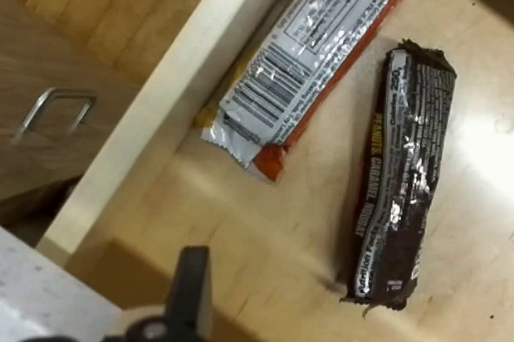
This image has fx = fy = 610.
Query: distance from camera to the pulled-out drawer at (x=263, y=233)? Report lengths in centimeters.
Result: That's 30.8cm.
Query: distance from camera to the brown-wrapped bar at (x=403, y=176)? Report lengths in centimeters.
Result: That's 27.1cm.
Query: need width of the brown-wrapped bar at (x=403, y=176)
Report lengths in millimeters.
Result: I'd estimate 35mm.
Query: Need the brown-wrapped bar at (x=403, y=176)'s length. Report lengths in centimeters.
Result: About 12.0cm.
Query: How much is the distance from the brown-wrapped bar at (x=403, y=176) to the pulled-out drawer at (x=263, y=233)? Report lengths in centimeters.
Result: 7.8cm or so.
